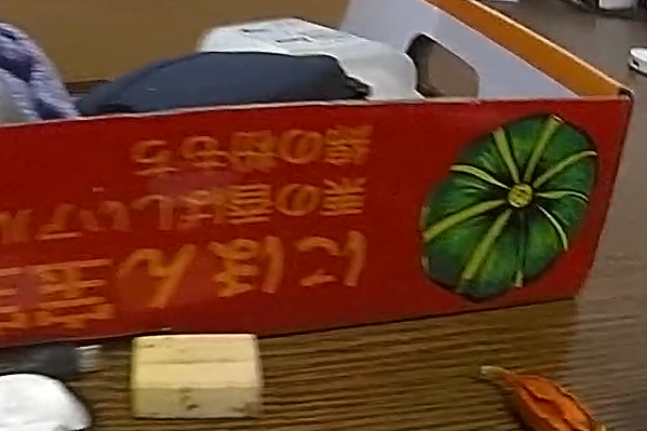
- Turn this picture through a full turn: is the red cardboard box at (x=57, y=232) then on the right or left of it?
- left
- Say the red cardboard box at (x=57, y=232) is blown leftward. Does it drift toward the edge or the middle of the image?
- the edge
